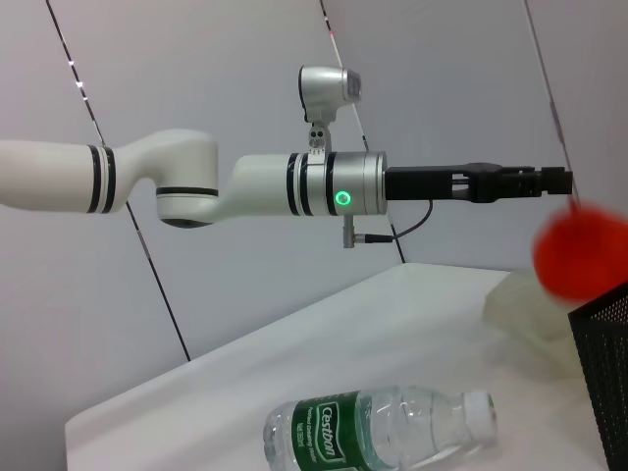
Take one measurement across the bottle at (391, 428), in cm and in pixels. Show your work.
Actual size ~ 17.7 cm
Edge pixels: (263, 435), (495, 423)
Size in pixels = sqrt((495 - 263)**2 + (435 - 423)**2) = 232 px
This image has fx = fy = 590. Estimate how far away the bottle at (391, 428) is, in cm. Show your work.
Depth = focal length * actual size / size in pixels = 590 * 17.7 / 232 = 45.0 cm
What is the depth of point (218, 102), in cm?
92.4
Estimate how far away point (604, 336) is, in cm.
33.8
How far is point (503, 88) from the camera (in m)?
0.705
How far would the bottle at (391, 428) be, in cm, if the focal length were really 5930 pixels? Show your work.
Depth = focal length * actual size / size in pixels = 5930 * 17.7 / 232 = 452.4 cm
